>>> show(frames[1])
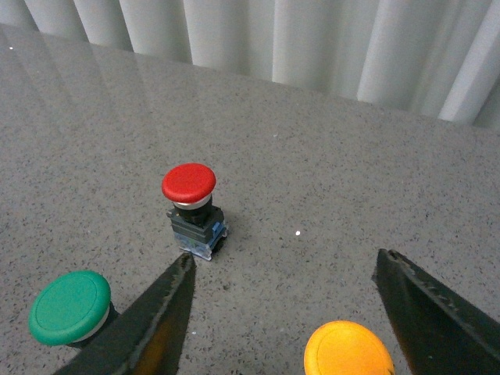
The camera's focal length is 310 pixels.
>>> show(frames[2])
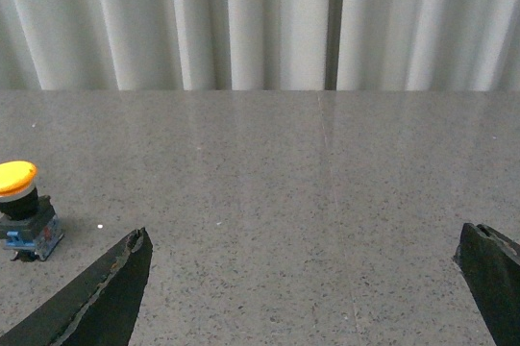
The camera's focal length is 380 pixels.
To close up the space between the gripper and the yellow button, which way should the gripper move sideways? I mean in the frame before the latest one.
Right.
